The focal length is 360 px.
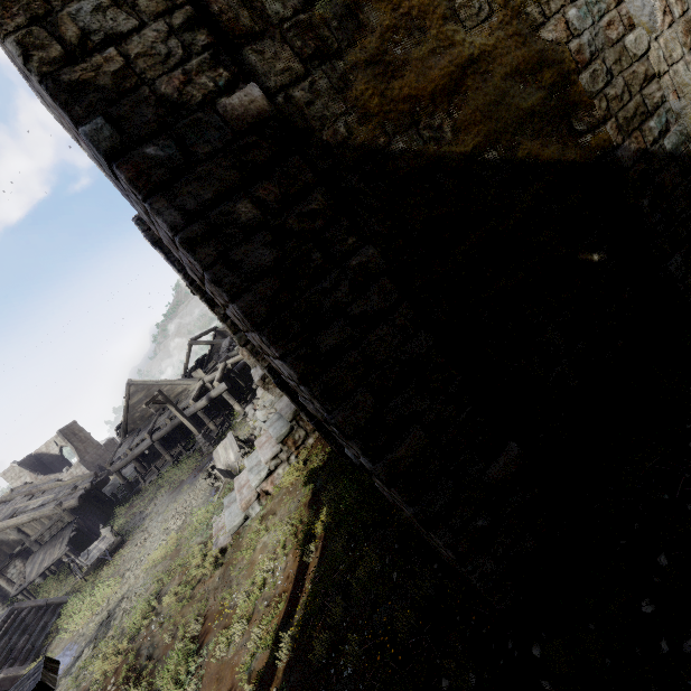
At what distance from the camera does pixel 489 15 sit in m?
4.06

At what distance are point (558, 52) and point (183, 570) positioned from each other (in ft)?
49.9

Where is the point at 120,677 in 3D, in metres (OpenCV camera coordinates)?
(-5.81, 8.54, 9.22)

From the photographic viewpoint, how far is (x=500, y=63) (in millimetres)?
4118

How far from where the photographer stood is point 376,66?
3.63 meters

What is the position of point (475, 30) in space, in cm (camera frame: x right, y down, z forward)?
(144, -351, 400)

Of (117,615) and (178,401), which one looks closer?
(117,615)

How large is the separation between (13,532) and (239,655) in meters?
23.2

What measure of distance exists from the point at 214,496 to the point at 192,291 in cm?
1012

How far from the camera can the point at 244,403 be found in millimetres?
25313

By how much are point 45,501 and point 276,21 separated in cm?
3133

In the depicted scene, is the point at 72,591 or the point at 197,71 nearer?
the point at 197,71

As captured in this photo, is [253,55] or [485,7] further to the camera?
[485,7]

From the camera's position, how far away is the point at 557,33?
160 inches

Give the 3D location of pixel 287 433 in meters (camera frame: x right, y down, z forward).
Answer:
(-1.96, 2.95, 11.94)

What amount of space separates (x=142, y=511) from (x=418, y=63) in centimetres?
2466

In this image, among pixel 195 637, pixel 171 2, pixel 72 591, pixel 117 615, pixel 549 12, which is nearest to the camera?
pixel 171 2

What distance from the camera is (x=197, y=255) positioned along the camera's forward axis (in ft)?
9.52

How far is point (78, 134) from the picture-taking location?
2955 mm

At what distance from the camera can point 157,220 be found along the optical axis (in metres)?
2.91

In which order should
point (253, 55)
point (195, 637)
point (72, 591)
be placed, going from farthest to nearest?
point (72, 591) → point (195, 637) → point (253, 55)

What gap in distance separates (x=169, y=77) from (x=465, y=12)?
3378 mm

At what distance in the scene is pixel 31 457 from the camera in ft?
138
